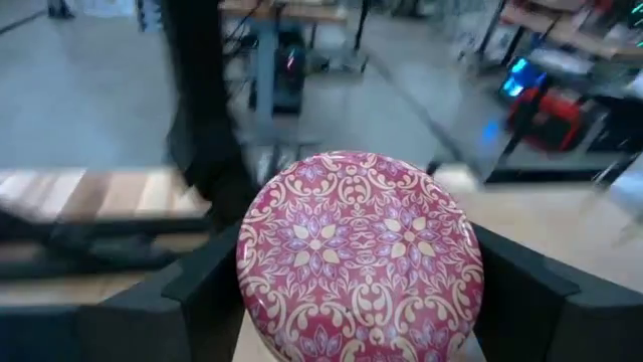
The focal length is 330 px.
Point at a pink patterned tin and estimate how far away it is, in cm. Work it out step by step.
Location: (361, 255)
Edges: (236, 256), (480, 256)
Apparent size = 480 − 236 = 244 px
Actual size ≈ 5.8 cm
Depth = focal length × actual size / apparent size = 330 × 5.8 / 244 = 7.8 cm
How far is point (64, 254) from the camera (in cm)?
34.5
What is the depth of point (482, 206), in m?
0.517
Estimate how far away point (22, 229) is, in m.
0.345
